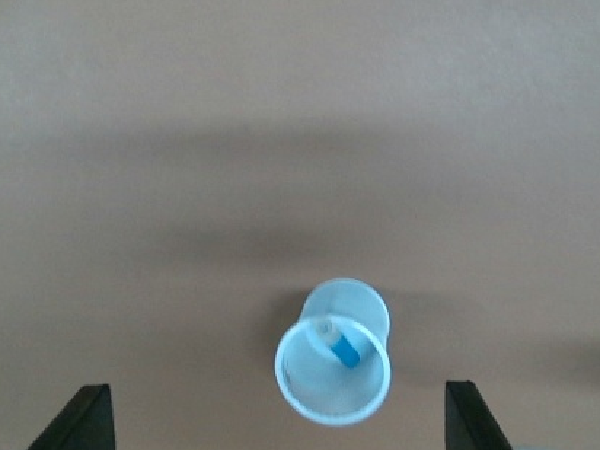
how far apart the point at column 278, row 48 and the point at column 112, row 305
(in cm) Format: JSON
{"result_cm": 29.9}

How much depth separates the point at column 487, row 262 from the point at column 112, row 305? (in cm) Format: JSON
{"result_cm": 7.5}

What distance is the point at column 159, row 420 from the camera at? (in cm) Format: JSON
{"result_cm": 59.0}

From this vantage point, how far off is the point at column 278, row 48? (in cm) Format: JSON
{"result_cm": 48.4}

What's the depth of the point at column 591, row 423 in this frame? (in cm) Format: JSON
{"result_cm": 51.1}

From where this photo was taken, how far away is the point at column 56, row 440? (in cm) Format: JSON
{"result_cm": 12.5}

